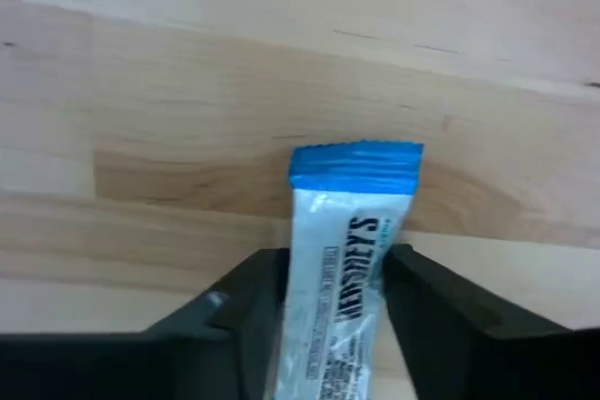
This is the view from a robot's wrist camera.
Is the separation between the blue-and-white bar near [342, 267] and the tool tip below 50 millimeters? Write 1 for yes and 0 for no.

1

